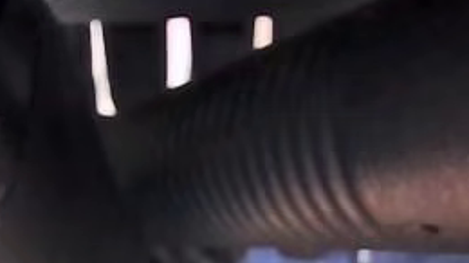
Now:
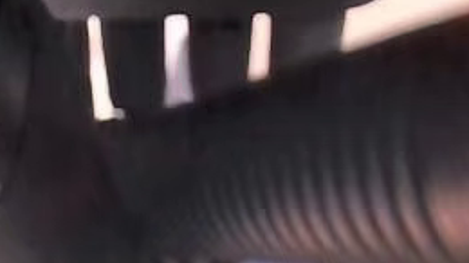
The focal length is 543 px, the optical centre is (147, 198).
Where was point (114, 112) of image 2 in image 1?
hidden
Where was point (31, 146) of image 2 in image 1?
on the gripper
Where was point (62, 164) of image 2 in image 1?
on the gripper
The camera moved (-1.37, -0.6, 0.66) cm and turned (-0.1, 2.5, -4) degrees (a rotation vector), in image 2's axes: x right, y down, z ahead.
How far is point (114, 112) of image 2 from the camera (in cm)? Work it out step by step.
Match in image 1: hidden, so can't triangulate
Depth by eye ≈ 10.8 cm
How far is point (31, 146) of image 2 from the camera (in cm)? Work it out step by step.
Match in image 1: it moves with the camera, so can't triangulate
Depth by eye ≈ 7.0 cm
